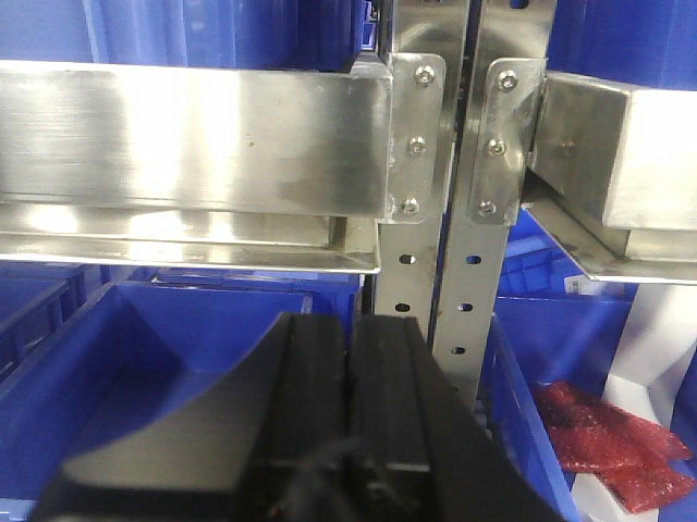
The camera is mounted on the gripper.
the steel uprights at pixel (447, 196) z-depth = 40.8 cm
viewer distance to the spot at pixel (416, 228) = 41.1 cm
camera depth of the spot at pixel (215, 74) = 23.0 cm
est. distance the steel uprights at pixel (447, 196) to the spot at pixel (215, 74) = 22.7 cm
